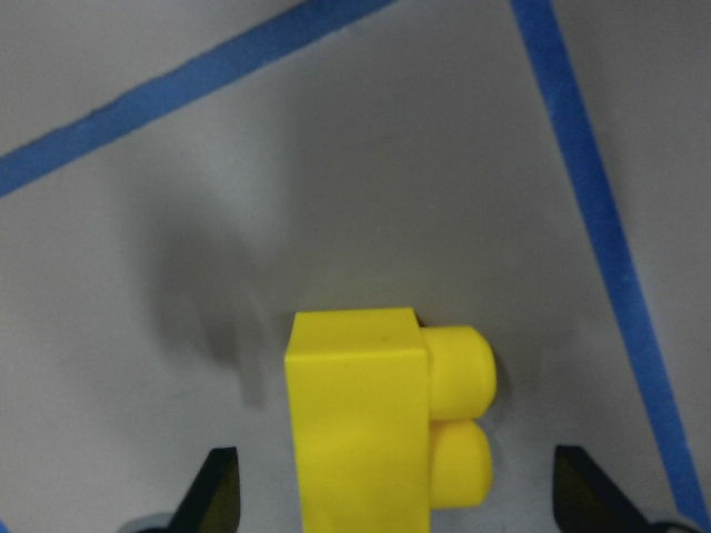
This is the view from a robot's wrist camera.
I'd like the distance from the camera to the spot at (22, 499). Roughly 17.2 cm from the viewpoint.
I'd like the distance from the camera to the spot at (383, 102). Roughly 13.2 cm from the viewpoint.
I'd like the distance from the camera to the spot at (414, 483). Roughly 13.5 cm from the viewpoint.
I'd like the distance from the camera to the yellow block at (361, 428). Roughly 13.0 cm from the viewpoint.
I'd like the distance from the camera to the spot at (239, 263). Roughly 14.5 cm from the viewpoint.
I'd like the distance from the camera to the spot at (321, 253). Roughly 14.4 cm from the viewpoint.
